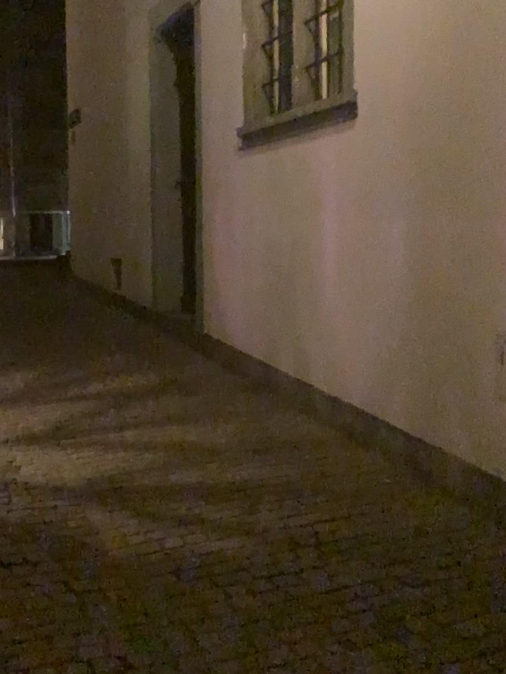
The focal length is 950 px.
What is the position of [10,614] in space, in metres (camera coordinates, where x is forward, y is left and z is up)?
(3.22, 0.81, -0.92)

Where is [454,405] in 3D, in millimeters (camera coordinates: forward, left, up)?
(4343, -910, -306)

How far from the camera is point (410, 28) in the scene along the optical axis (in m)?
4.48

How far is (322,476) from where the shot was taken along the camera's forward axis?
463cm

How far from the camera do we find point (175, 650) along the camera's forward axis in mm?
3019

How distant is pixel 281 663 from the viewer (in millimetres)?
2943

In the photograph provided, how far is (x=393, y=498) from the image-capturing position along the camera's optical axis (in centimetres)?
429

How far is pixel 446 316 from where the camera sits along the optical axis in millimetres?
4373

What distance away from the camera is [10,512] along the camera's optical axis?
4.15m

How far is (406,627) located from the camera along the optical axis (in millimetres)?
3136

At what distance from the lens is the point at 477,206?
407 cm
